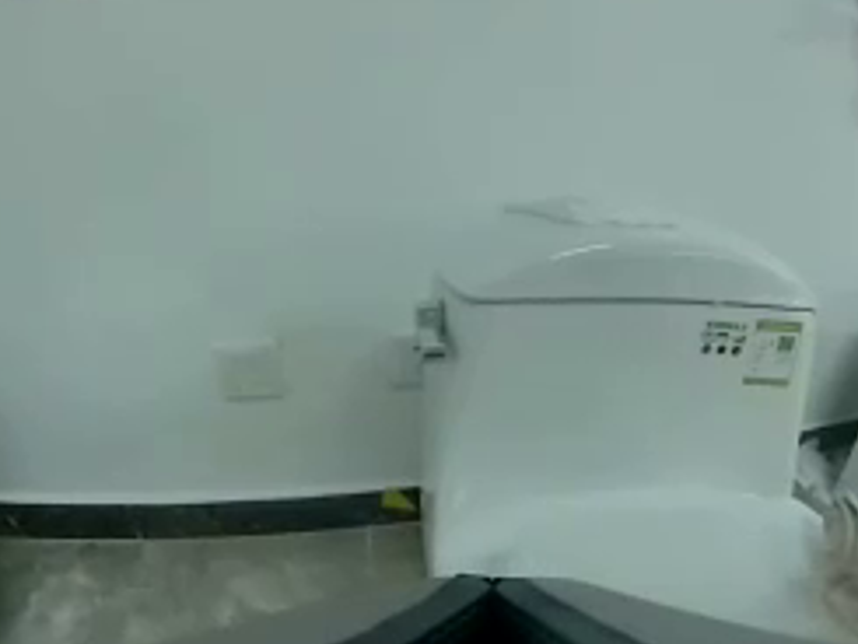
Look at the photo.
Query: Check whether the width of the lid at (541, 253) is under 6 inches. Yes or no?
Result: Yes.
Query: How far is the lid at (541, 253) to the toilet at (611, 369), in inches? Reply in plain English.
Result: Straight-line distance, the lid at (541, 253) to the toilet at (611, 369): 5.2 inches.
